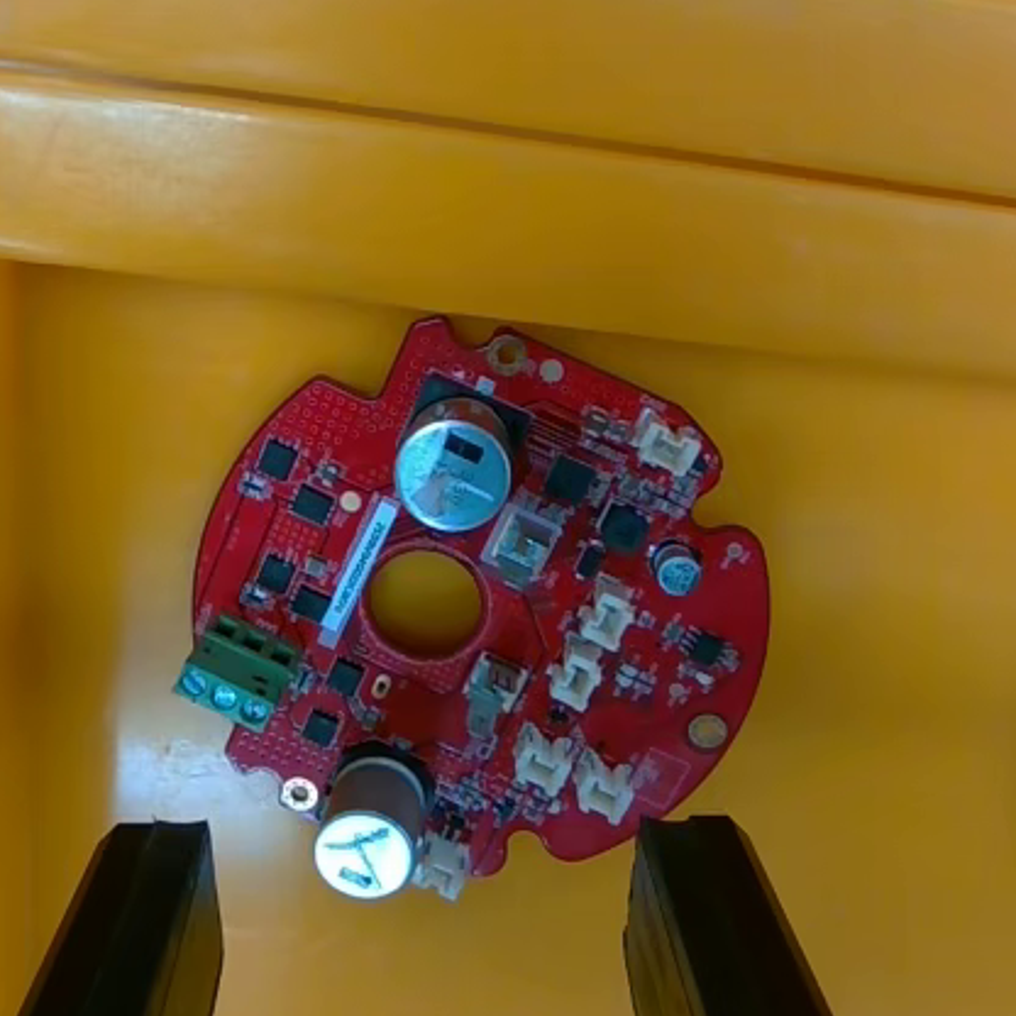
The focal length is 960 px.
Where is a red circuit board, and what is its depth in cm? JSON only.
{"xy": [648, 704], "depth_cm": 15.4}
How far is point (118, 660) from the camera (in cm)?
16.3
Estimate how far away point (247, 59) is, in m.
0.074
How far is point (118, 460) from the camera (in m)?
0.153
